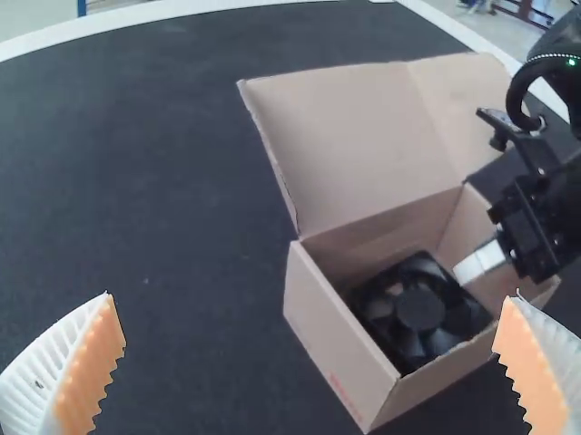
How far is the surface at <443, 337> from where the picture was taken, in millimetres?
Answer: 352 millimetres
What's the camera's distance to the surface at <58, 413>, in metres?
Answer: 0.083 metres
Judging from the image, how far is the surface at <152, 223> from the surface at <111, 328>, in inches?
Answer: 14.3 inches
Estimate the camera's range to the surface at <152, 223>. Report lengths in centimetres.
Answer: 46.5 centimetres
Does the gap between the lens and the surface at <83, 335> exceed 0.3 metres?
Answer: no
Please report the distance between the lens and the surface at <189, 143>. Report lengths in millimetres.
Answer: 563 millimetres
